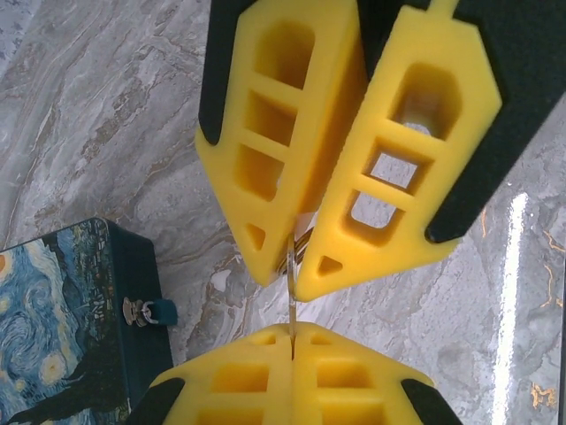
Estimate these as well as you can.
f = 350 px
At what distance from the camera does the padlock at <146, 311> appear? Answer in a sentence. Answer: It's roughly 11.9 inches from the lens.
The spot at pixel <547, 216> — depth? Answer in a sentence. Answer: Its depth is about 11.8 inches.
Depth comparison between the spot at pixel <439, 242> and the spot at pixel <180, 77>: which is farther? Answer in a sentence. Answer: That's the spot at pixel <180, 77>.
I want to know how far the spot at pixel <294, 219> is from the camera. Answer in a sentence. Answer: The depth is 2.9 inches.
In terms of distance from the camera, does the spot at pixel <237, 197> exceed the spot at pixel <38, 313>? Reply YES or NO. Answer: NO
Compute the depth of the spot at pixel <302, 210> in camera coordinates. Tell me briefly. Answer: About 3.0 inches from the camera.
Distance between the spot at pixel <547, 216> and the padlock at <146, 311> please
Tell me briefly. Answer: Best guess: 14.2 inches.
